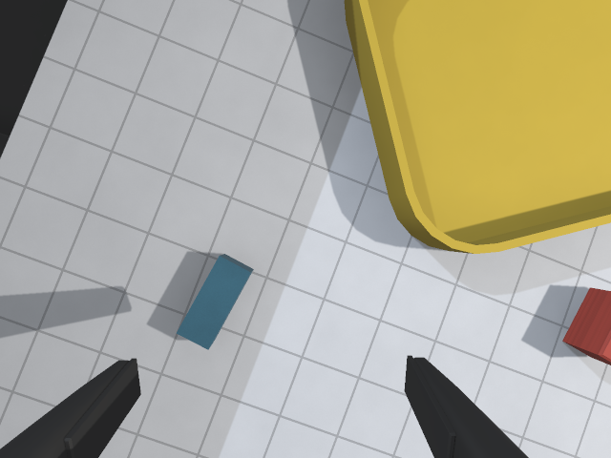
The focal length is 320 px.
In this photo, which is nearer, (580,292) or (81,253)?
(81,253)

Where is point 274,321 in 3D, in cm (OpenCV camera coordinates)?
(-2.2, 6.5, 22.8)

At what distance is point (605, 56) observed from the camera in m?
0.24

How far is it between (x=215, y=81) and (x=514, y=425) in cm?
33.1

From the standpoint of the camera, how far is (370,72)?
21.0 centimetres

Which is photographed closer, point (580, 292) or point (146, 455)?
point (146, 455)

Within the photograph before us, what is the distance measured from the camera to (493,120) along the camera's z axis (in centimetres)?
23.7

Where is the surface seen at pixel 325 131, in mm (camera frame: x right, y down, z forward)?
(14, -70, 232)

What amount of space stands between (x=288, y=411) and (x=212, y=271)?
0.376 ft

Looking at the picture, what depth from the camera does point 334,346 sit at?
0.23 metres

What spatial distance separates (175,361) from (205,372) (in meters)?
0.02

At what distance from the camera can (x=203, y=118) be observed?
227mm

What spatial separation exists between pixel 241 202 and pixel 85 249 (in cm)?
11.0

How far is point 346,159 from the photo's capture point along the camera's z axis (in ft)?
0.76

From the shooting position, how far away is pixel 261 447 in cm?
22.6

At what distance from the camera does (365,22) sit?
20.1 cm
